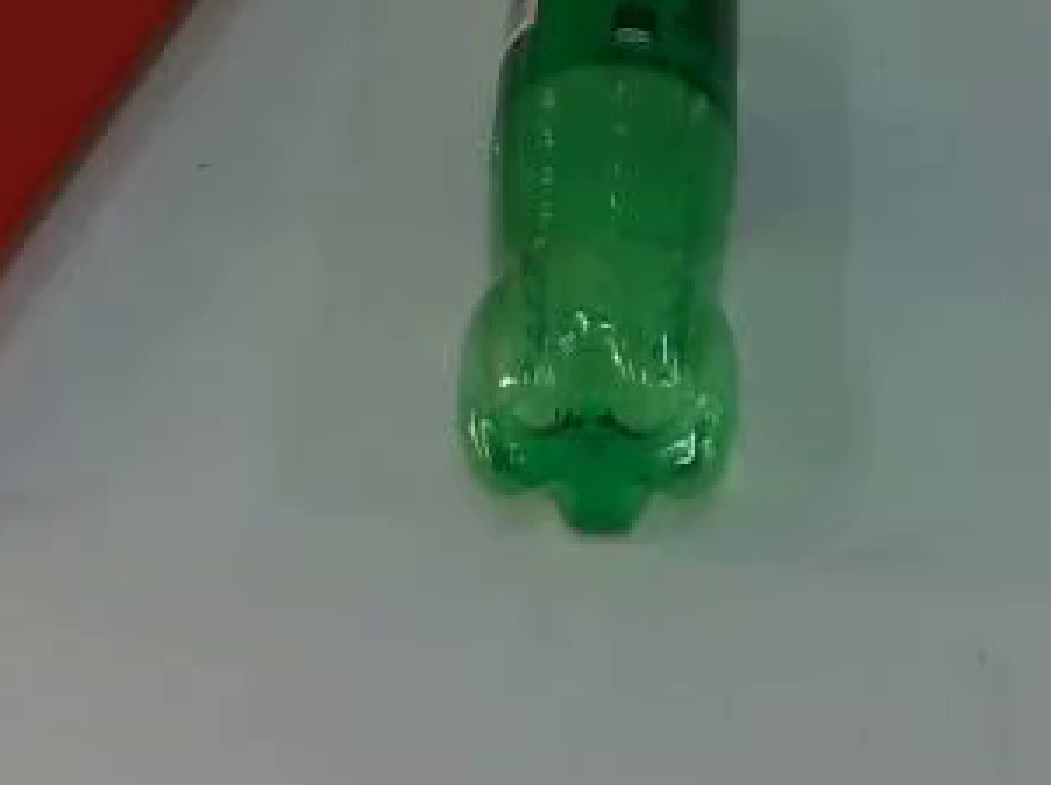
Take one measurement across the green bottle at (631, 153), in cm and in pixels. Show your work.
Actual span ≈ 5.7 cm
Opposite edges: (494, 153), (735, 153)
Span in the image = 735 - 494 = 241 px
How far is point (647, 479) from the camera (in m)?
0.472
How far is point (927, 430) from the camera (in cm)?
50.3
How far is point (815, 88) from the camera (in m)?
0.582
